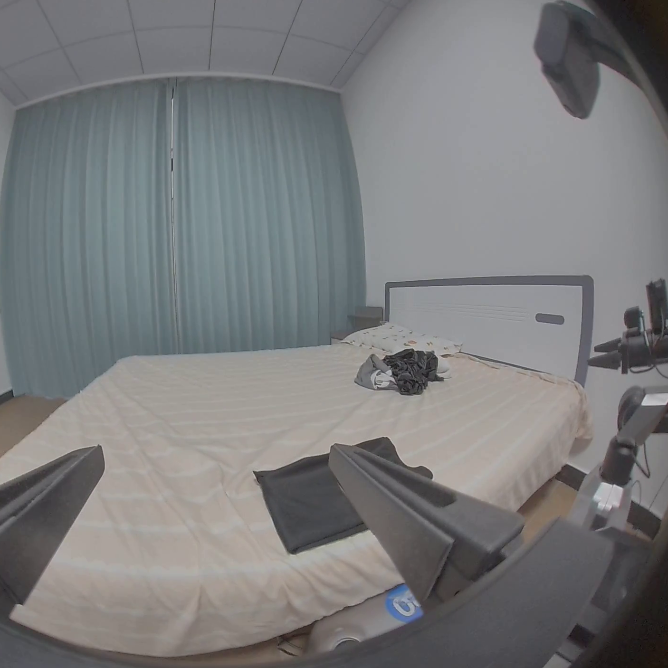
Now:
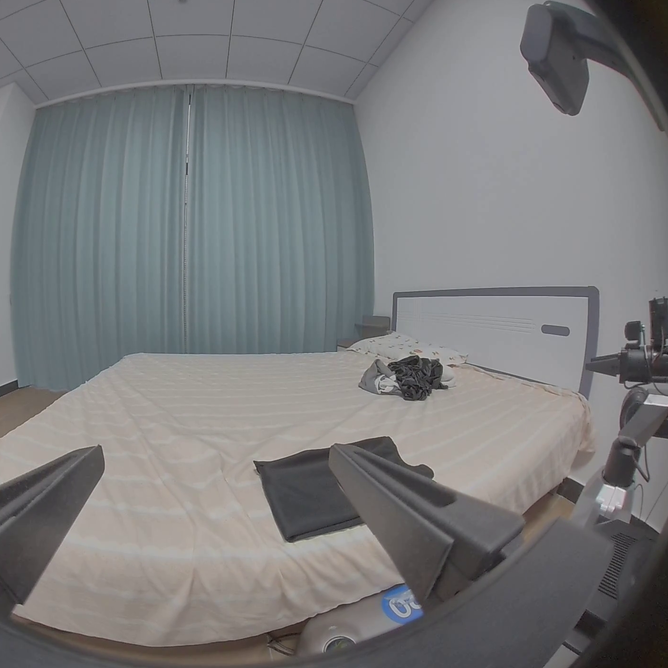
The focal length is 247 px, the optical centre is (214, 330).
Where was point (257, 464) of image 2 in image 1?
[257, 474]
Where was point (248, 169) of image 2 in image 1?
[235, 163]
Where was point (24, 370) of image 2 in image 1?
[18, 379]
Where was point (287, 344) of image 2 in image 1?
[281, 338]
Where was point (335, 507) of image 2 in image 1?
[336, 516]
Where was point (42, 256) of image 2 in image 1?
[30, 262]
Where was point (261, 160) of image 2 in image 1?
[247, 153]
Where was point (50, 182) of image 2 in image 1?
[33, 186]
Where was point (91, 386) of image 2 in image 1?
[86, 395]
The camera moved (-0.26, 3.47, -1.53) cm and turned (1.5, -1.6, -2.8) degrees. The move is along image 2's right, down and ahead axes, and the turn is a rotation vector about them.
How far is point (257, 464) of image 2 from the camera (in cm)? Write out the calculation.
Same point in image 1: (257, 474)
Lens distortion: too large to triangulate
Estimated depth ≈ 43.5 cm
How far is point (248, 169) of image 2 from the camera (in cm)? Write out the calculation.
Same point in image 1: (235, 163)
Lens distortion: too large to triangulate
Estimated depth ≈ 187.2 cm
